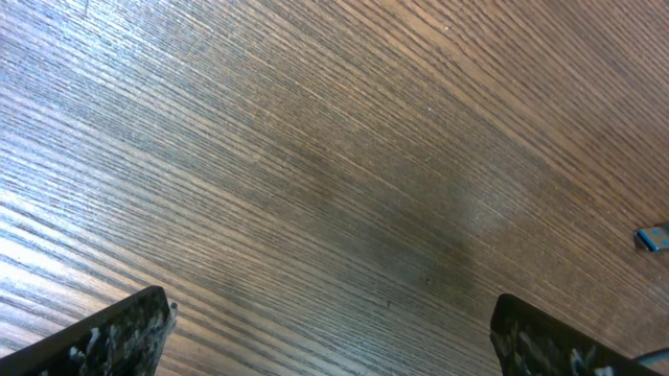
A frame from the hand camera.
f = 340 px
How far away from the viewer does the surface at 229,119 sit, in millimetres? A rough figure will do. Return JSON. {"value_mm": 125}
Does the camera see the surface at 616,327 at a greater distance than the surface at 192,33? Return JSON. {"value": true}
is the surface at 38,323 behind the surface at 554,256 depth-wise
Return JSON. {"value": false}
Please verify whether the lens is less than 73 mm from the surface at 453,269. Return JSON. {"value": false}
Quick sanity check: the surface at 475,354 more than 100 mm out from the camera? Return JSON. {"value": true}
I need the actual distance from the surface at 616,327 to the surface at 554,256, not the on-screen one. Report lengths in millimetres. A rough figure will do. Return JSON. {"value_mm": 65}
